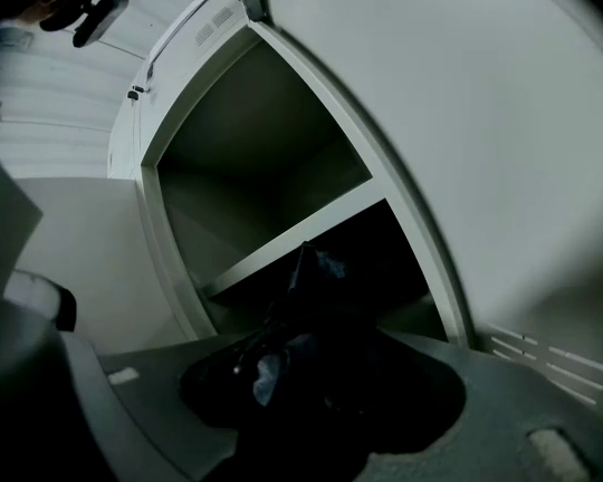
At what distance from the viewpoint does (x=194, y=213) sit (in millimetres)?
289

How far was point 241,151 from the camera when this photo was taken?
13.34 inches

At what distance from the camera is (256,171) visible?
1.442 feet

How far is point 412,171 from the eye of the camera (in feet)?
0.23

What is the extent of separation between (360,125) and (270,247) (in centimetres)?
13.6

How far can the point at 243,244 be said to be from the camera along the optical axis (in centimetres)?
36.2

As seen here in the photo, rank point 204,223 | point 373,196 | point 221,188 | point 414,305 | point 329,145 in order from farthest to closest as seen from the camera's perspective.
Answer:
point 329,145
point 221,188
point 204,223
point 414,305
point 373,196

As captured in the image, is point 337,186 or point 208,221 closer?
point 208,221

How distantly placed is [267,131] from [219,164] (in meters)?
0.13

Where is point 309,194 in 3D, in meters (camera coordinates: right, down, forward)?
(0.024, -0.143, 0.510)

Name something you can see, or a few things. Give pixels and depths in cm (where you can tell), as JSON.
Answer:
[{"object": "open locker", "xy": [287, 177], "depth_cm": 53.4}, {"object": "shelf", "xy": [298, 240]}, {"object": "dark folded umbrella", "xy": [303, 288], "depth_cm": 10.8}]

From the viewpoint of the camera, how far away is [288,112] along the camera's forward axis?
289 mm

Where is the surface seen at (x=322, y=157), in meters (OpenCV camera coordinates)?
(0.059, -0.253, 0.482)

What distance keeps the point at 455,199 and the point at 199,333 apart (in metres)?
0.26

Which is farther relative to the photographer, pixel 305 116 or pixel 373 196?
pixel 305 116

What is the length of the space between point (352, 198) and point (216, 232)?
274 millimetres

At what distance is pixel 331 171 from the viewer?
47.5 centimetres

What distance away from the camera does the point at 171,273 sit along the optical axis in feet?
0.61
